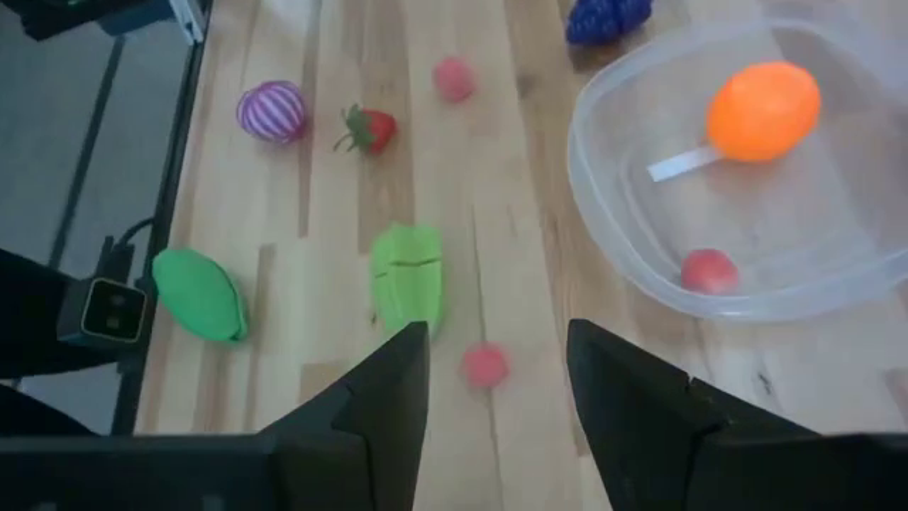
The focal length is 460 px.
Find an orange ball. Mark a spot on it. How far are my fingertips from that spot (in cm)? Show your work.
Where the fingertips would meet: pixel (499, 336), depth ≈ 10.9 cm
Orange ball: pixel (763, 108), depth ≈ 24.1 cm
Forward = object depth − fingertip depth = 24.1 − 10.9 = 13.2 cm
Right of the fingertips ≈ 15.3 cm
Down from the fingertips ≈ -9.8 cm
Straight-line distance = √(forward² + right² + down²) = √(13.2² + 15.3² + (-9.8)²) = 22.5 cm
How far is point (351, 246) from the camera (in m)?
0.347
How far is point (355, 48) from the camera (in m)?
0.425
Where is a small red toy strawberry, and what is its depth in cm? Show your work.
Position in the image: (371, 125)
Opposite edges: (362, 150), (372, 110)
Span in pixels = √((372 − 362)² + (150 − 110)²) = 41 px
Physical span ≈ 3.1 cm
Depth = focal length × physical span ÷ span in pixels = 460 × 3.1 ÷ 41 = 34.8 cm
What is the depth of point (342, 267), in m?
0.342
